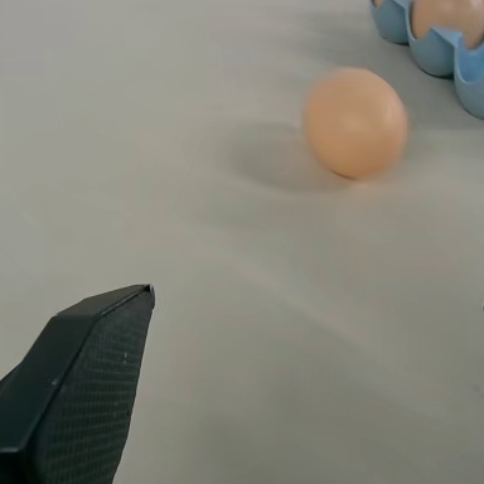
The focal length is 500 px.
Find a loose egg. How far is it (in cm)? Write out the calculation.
Location: (356, 124)
Edge pixels: (355, 68), (355, 179)
Size in the image = 179 - 68 = 111 px
Real size ≈ 4.3 cm
Depth = focal length * real size / size in the image = 500 * 4.3 / 111 = 19.4 cm
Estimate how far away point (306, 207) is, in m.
0.188
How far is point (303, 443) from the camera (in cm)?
11.5
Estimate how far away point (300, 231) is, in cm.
17.8
